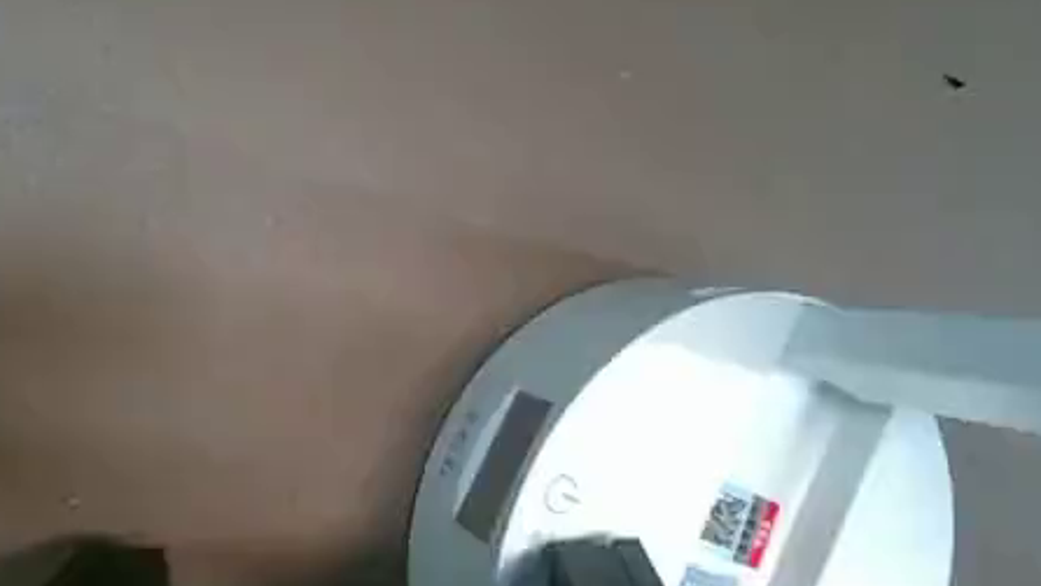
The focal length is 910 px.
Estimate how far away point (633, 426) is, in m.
0.16
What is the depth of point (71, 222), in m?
0.16
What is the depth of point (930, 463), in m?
0.19
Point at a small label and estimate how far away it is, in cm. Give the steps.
Position in the image: (738, 526)
Edge pixels: (726, 559), (754, 493)
Apparent size = √((754 - 726)² + (559 - 493)²) = 72 px
Real size ≈ 1.5 cm
Depth = focal length · real size / apparent size = 910 · 1.5 / 72 = 19.0 cm
